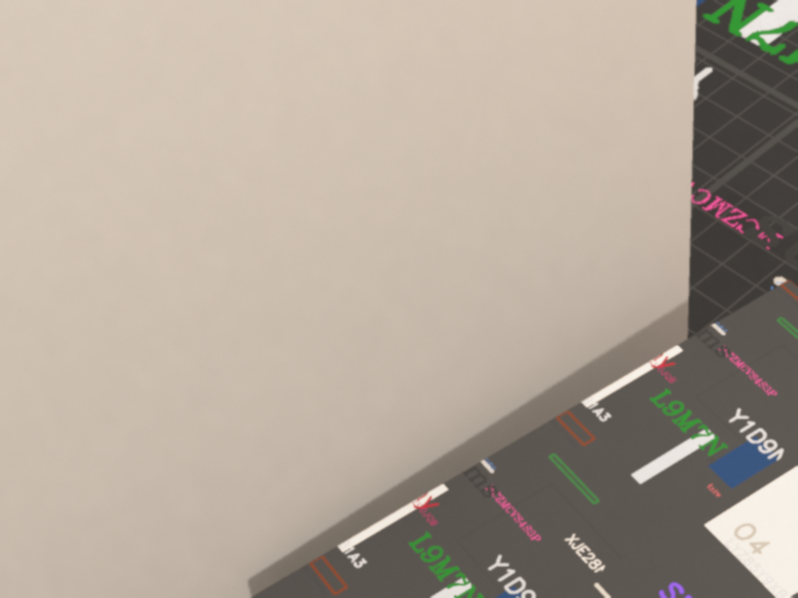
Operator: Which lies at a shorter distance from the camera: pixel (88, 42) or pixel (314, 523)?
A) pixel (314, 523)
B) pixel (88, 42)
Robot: B) pixel (88, 42)
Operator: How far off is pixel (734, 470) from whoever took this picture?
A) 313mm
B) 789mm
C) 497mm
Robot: C) 497mm
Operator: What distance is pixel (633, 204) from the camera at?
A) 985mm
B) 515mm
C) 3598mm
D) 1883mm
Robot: B) 515mm
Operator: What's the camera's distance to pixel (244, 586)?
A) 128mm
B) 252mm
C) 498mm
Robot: C) 498mm
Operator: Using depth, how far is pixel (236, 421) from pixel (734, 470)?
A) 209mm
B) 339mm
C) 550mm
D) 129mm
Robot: D) 129mm
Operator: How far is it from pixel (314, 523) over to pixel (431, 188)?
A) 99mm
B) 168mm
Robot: A) 99mm
